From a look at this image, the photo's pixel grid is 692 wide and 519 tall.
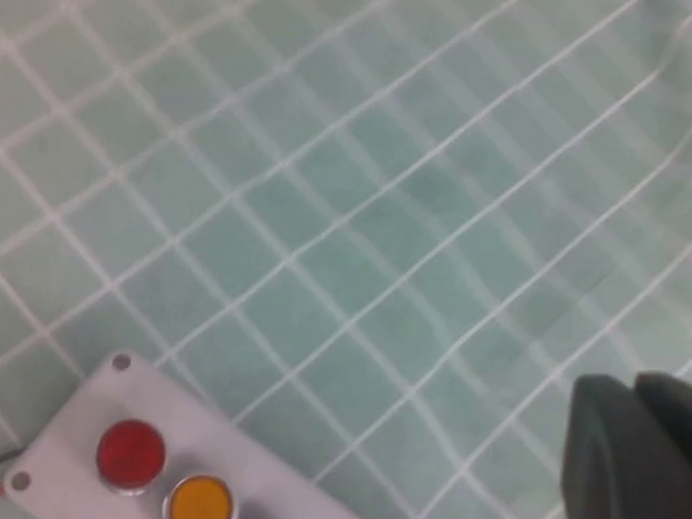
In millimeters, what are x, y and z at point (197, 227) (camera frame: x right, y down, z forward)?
(-80, -17, 430)

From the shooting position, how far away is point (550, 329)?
453 millimetres

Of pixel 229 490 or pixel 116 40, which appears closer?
pixel 229 490

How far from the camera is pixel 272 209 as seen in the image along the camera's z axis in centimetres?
44.4

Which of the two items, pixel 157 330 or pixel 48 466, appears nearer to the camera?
pixel 48 466

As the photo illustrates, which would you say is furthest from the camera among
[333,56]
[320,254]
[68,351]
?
[333,56]

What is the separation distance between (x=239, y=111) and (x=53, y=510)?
247 mm

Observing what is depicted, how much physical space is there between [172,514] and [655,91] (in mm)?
407

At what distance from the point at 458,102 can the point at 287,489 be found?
0.902ft

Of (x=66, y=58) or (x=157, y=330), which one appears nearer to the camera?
(x=157, y=330)

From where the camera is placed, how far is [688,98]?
532 mm

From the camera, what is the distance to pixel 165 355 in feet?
1.312

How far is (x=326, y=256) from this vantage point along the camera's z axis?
440 millimetres

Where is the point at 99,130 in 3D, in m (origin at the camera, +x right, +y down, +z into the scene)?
(-0.136, -0.071, 0.440)

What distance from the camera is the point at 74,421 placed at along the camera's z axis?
0.315 metres

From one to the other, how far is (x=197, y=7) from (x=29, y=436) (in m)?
0.266

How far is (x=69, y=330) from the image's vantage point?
0.395m

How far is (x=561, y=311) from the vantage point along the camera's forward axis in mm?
458

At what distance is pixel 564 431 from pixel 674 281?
120 mm

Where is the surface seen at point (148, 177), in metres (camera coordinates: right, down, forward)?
(-0.108, -0.045, 0.435)

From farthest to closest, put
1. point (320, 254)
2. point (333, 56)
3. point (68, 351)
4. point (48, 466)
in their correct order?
point (333, 56) → point (320, 254) → point (68, 351) → point (48, 466)

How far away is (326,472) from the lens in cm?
39.4

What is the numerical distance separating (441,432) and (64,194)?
23.5cm
